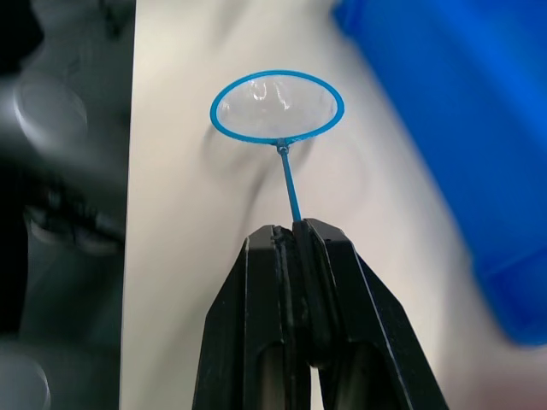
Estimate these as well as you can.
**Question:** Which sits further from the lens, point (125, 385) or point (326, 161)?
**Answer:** point (326, 161)

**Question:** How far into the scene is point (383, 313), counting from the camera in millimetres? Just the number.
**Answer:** 61

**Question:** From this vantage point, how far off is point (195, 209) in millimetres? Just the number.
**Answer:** 201

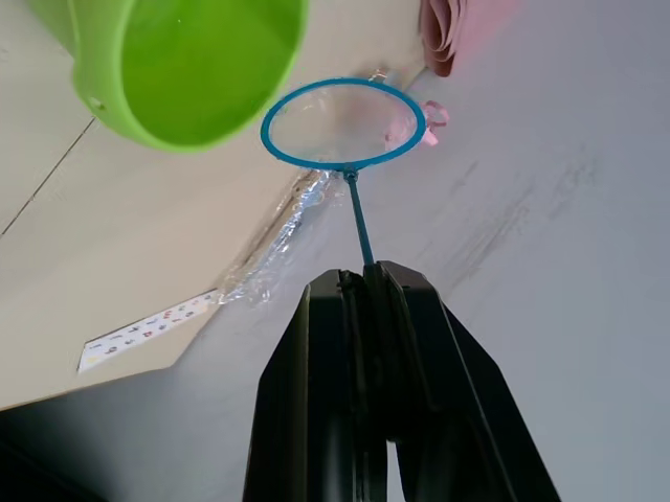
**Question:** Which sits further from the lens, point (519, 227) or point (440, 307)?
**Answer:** point (519, 227)

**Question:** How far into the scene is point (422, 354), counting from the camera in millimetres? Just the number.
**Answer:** 63

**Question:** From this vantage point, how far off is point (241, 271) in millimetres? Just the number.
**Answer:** 607

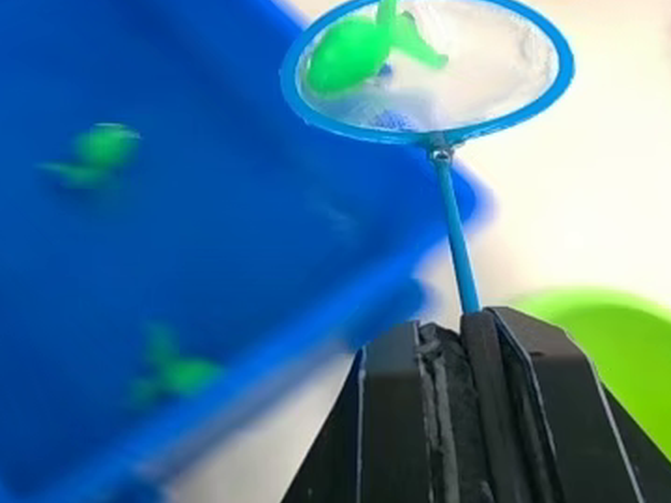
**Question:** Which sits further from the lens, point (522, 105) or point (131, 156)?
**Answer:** point (131, 156)

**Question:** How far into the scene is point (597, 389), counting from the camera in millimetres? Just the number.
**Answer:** 67

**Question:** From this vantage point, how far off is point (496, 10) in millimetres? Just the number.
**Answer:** 203

